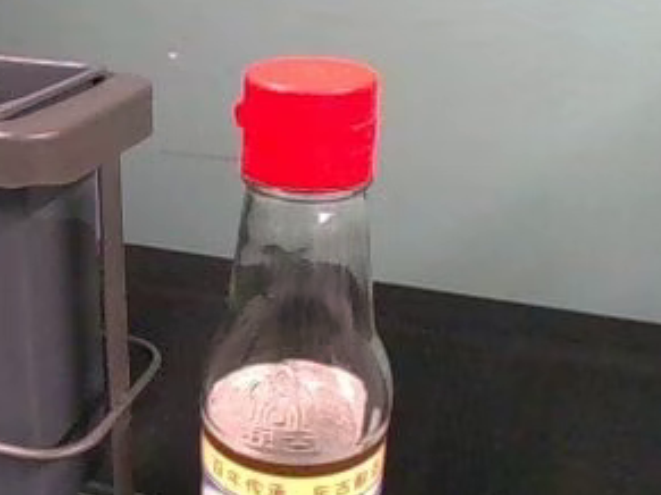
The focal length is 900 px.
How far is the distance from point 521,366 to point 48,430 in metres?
0.248

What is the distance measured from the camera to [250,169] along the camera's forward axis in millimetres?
187

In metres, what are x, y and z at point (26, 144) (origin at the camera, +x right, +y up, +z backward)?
(-0.060, 0.021, -0.171)

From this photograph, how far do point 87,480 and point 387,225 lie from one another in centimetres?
58.7

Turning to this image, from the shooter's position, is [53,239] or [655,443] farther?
[655,443]

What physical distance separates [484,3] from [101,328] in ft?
1.840

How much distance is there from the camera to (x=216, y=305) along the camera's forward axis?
456mm

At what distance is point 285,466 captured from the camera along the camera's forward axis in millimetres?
203

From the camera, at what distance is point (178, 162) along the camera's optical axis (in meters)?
0.823

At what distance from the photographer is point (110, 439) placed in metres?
0.232

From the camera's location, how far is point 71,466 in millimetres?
227

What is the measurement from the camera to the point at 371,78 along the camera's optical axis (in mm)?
186

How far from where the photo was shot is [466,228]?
796 millimetres

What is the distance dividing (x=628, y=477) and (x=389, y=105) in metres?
0.464

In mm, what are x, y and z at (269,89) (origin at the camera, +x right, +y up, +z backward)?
(-12, 31, -177)

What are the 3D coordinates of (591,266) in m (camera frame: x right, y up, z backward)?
(0.216, -0.016, -0.788)

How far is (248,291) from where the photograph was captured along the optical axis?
0.653 ft

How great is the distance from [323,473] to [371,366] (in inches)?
1.05

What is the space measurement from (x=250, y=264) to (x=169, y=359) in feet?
0.718
